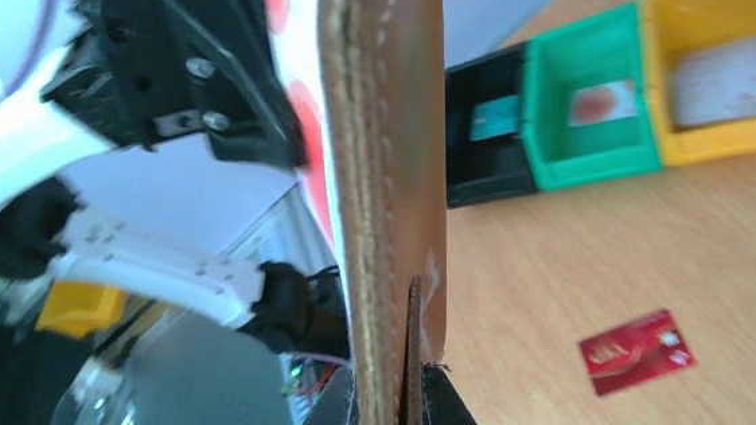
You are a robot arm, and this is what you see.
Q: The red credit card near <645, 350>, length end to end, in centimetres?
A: About 8.2 centimetres
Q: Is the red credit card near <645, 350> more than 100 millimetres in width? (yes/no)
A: No
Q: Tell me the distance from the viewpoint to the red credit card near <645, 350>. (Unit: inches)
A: About 17.8 inches
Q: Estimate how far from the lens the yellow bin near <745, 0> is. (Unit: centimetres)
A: About 50.0 centimetres
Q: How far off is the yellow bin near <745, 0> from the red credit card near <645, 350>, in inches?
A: About 13.6 inches
